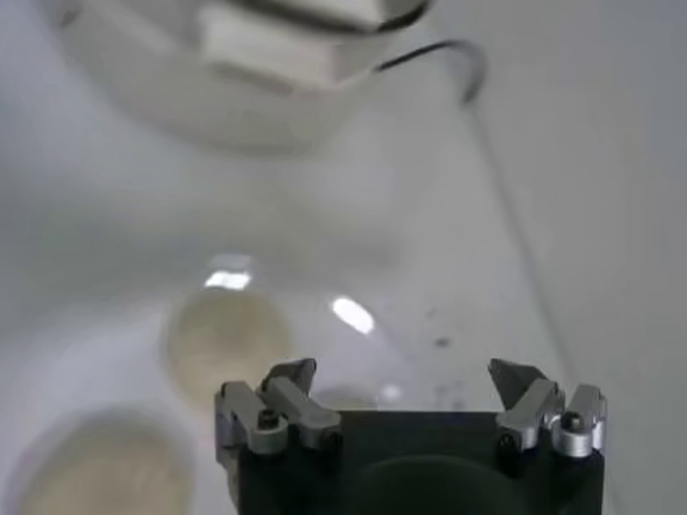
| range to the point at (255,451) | 14.2 centimeters |
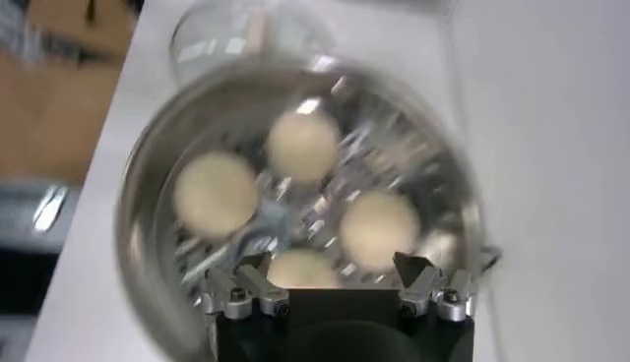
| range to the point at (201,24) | 57.7 centimeters |
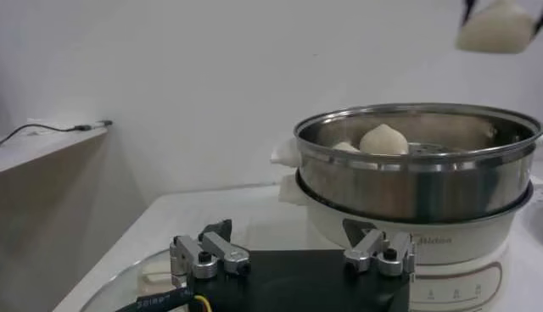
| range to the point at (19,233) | 84.9 centimeters |
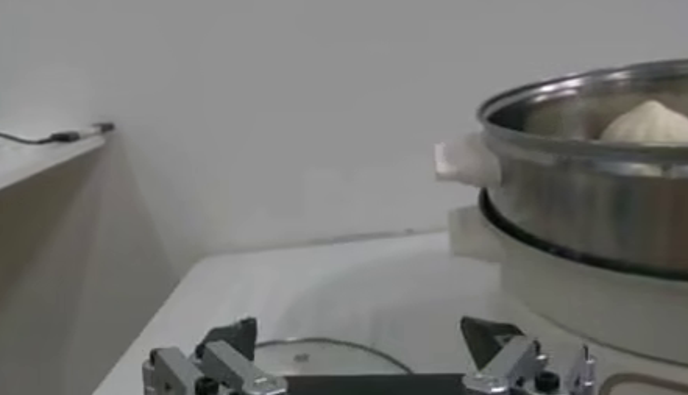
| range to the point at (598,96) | 46.7 centimeters |
